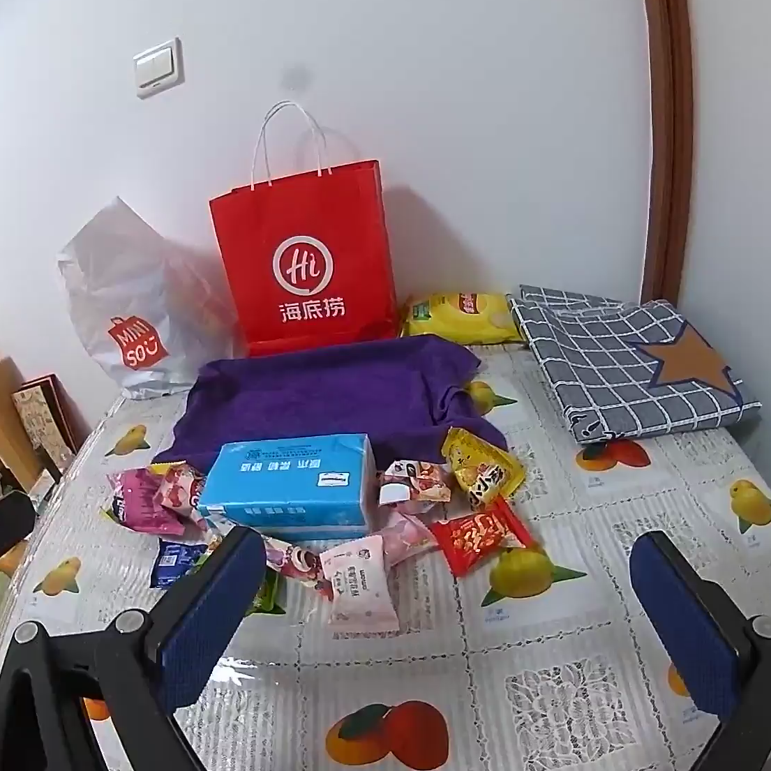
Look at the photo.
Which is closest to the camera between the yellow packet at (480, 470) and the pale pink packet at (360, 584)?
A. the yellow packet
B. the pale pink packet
B. the pale pink packet
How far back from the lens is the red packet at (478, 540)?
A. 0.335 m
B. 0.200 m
A. 0.335 m
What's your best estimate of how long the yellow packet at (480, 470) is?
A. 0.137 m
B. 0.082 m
B. 0.082 m
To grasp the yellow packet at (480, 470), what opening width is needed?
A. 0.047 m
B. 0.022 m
A. 0.047 m
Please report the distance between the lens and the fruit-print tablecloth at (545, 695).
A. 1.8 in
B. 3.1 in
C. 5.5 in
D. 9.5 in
D. 9.5 in
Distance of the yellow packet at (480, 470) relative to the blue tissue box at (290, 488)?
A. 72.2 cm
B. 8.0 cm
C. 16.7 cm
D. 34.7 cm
C. 16.7 cm
